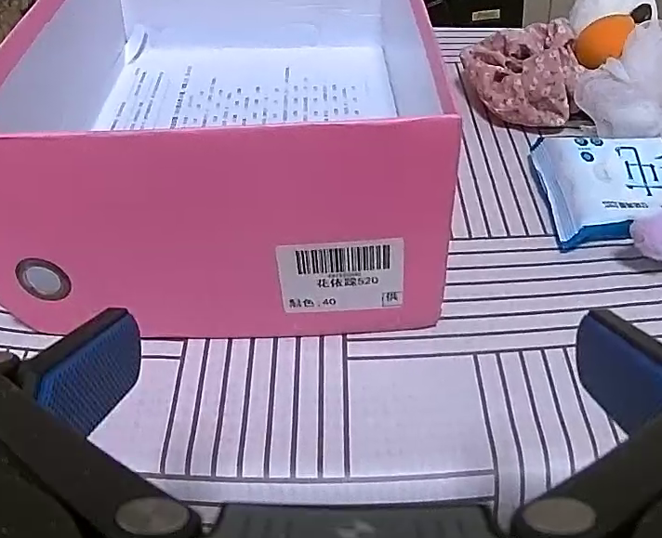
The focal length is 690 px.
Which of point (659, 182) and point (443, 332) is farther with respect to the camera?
point (659, 182)

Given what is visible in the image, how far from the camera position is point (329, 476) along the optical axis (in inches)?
10.16

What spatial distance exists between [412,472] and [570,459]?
62 millimetres

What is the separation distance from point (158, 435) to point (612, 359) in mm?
200

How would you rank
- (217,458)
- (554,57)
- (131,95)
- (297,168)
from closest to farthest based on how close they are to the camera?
(297,168) → (217,458) → (554,57) → (131,95)

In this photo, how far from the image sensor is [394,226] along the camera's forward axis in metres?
0.264

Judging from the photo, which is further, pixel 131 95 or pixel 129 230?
pixel 131 95

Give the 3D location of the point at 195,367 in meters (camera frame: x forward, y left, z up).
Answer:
(0.299, 0.059, -0.044)

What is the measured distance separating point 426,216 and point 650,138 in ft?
0.656

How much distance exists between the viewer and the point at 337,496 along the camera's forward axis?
251mm

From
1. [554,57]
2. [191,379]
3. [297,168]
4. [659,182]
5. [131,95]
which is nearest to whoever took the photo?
[297,168]

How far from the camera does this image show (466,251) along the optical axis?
1.137 feet

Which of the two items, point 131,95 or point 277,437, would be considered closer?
point 277,437

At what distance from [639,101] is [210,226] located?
0.907 ft

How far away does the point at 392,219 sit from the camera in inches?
10.29

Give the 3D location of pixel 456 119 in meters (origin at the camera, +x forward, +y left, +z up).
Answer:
(0.233, -0.043, 0.051)

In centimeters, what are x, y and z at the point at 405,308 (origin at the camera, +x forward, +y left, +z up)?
(29.8, -3.2, -1.7)

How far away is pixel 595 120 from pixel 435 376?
21.3 cm

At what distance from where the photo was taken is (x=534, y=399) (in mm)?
279

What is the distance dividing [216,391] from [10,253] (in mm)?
105

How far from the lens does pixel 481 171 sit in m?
0.397

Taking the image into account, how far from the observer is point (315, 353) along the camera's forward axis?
303 mm

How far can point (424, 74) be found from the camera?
297mm
